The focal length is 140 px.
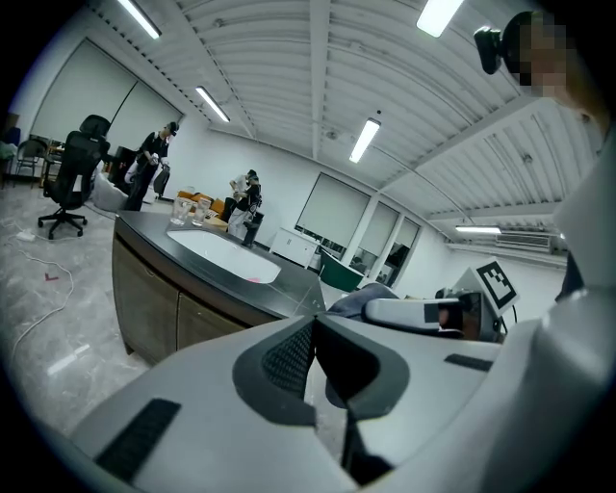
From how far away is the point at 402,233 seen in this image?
3.885 meters

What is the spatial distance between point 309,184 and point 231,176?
2.203m

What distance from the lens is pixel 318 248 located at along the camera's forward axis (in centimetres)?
384.5

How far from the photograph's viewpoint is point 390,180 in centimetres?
300.4

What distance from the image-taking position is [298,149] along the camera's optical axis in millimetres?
3426

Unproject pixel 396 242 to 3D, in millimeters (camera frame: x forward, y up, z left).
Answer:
(3904, 97, -2503)

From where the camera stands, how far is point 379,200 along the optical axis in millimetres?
3759

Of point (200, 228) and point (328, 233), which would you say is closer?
point (200, 228)

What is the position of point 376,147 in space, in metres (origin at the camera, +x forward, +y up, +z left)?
(2.043, 1.632, -1.108)

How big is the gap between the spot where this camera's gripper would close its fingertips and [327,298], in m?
2.561

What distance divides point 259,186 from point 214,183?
204.2 cm

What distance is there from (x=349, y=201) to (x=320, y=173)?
1.115 m

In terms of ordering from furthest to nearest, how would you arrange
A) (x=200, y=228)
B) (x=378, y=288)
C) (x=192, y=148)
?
(x=192, y=148) → (x=200, y=228) → (x=378, y=288)

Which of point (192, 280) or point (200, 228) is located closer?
point (192, 280)

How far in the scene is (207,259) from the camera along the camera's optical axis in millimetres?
384

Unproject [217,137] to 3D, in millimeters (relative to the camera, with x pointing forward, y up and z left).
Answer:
(3357, 3279, 2817)

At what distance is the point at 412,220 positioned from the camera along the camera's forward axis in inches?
147.48

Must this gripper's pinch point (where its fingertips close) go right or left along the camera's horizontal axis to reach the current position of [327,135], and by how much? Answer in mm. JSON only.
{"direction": "right", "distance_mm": 278}

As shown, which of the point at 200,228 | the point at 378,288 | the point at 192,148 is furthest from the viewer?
the point at 192,148

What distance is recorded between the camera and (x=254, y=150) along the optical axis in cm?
354.3

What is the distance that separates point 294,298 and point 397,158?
304.0 cm

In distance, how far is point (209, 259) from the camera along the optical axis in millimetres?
390

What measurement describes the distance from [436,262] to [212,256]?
17.829 feet

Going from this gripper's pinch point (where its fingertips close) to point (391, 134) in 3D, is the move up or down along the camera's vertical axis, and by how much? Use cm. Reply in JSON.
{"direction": "up", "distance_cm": 179.1}

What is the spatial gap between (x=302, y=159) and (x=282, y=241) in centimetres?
234.4

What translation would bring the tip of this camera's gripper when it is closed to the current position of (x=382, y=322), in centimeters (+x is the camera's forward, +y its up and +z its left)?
(1.7, -2.3, -6.4)
